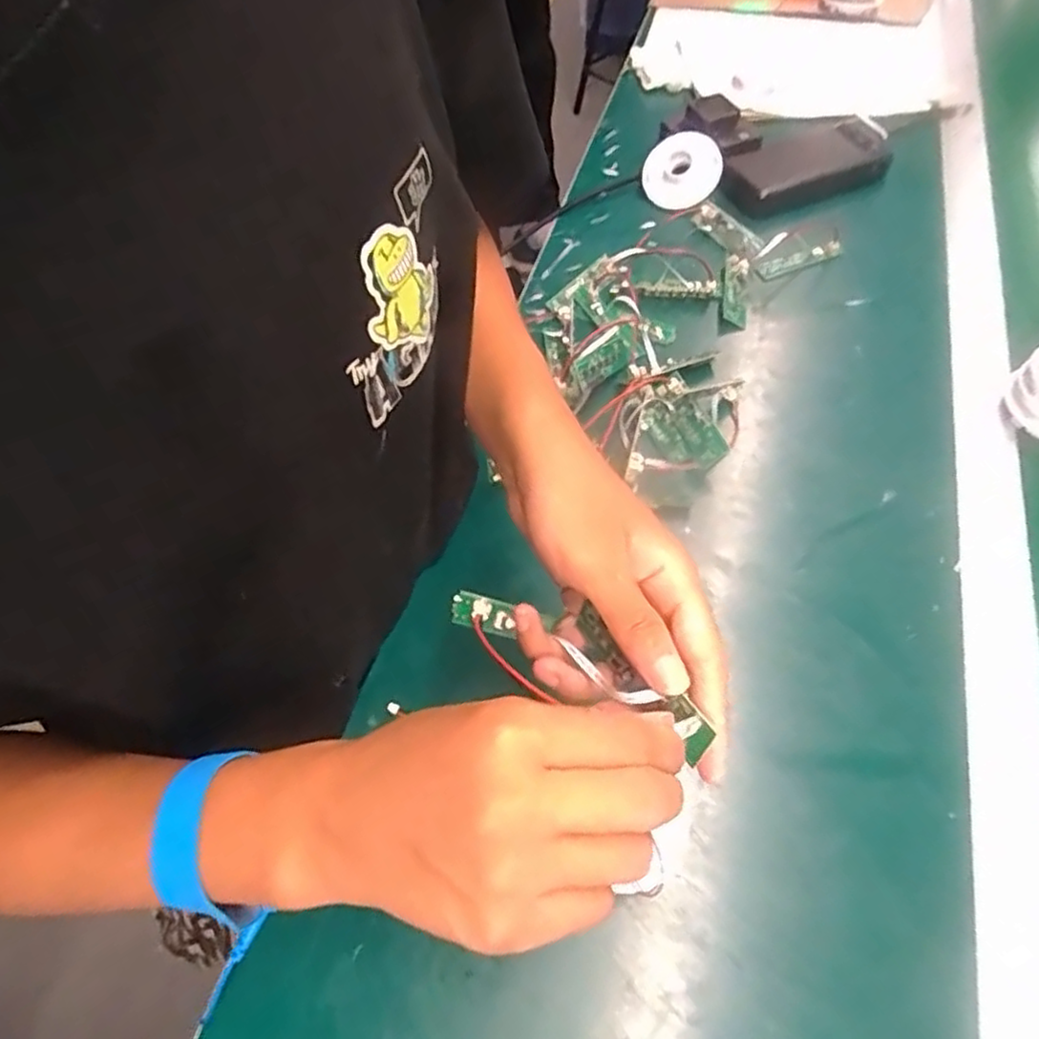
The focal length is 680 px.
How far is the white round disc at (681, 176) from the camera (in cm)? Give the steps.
Endpoints: (641, 171), (722, 171)
Physical size: about 7.5 cm
Size in the image = 722 - 641 = 81 px
Distance = focal length * physical size / size in the image = 680 * 7.5 / 81 = 63.0 cm
